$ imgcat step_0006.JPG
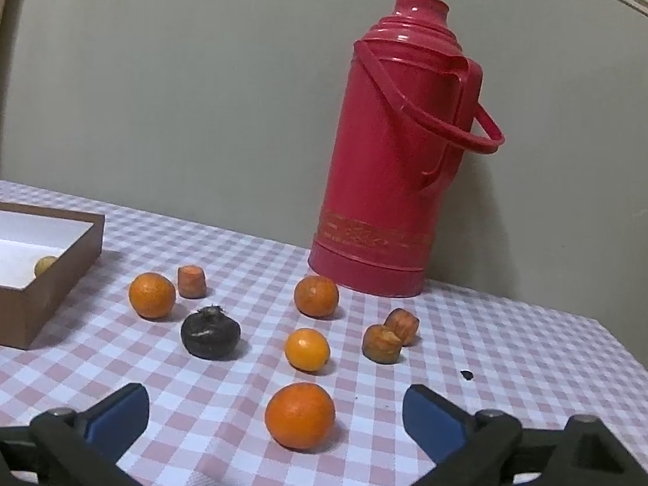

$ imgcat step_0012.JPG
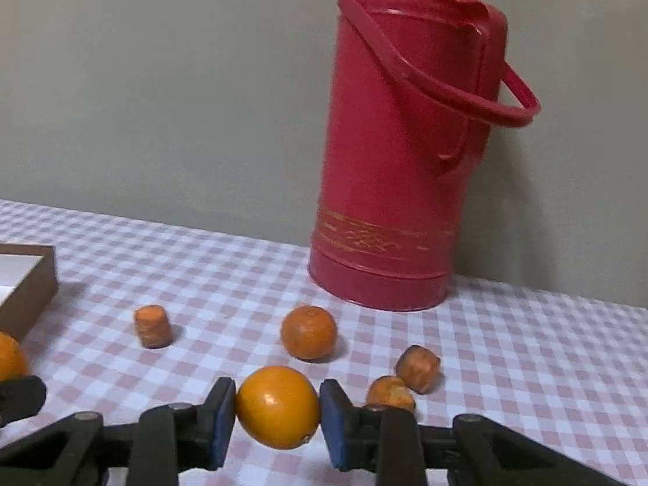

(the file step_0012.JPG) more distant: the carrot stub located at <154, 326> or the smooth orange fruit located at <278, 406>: The carrot stub.
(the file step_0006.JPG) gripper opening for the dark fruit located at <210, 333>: 4 cm.
